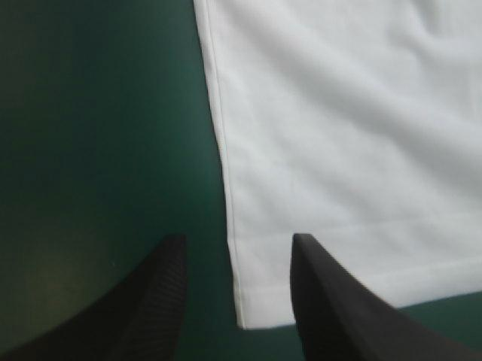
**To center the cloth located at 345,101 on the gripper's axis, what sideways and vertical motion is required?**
6.3 cm to the right and 2.7 cm up

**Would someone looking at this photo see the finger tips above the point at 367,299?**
yes

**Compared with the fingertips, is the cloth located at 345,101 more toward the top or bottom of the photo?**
top

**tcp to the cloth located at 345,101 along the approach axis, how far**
11.9 cm

